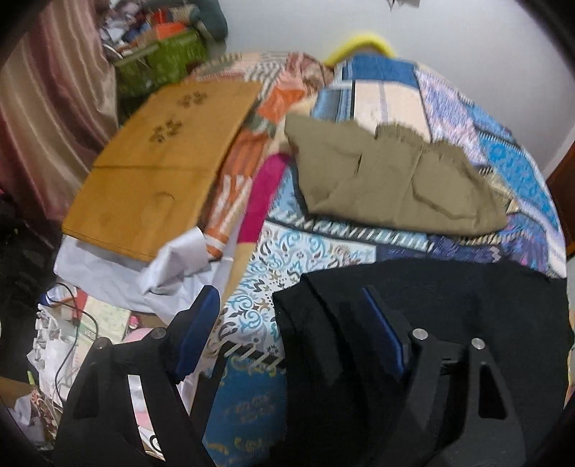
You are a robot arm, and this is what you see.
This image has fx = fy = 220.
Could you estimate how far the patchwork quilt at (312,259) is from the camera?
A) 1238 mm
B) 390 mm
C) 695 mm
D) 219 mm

D) 219 mm

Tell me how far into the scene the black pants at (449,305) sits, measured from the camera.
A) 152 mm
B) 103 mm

A) 152 mm

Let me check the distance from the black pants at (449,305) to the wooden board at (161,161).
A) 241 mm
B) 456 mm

B) 456 mm

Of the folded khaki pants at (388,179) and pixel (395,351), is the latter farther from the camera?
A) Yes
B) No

B) No

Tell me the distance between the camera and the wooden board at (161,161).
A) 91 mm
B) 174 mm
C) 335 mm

C) 335 mm

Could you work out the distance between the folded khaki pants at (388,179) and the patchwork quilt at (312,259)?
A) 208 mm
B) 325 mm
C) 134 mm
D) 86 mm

C) 134 mm

